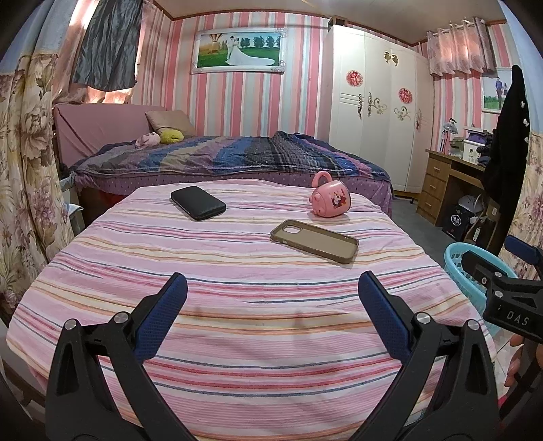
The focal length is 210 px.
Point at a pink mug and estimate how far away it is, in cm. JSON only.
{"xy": [329, 198], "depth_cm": 42.6}
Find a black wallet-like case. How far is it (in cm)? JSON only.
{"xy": [199, 202], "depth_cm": 44.9}
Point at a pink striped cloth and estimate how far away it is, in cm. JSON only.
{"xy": [237, 305], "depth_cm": 21.8}
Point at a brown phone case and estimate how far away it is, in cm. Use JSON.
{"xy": [315, 241], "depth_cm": 35.7}
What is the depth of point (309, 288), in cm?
25.2
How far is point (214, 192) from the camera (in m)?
0.524
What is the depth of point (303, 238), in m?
0.363
